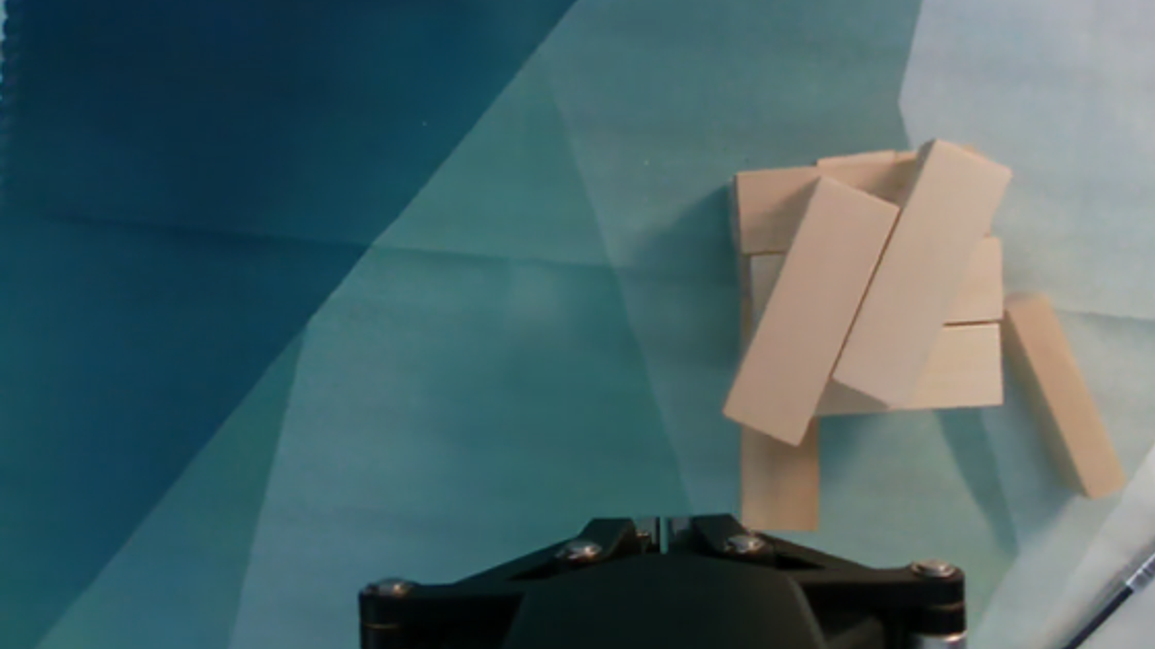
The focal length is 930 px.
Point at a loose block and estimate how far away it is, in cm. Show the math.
Position in the image: (1063, 392)
Edges: (1013, 295), (1099, 495)
Apparent span = √((1099 - 1013)² + (495 - 295)²) = 218 px
Physical span ≈ 7.9 cm
Depth = focal length × physical span / apparent span = 930 × 7.9 / 218 = 33.7 cm
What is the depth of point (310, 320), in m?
0.356
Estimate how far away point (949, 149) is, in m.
0.267
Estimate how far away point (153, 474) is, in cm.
35.9
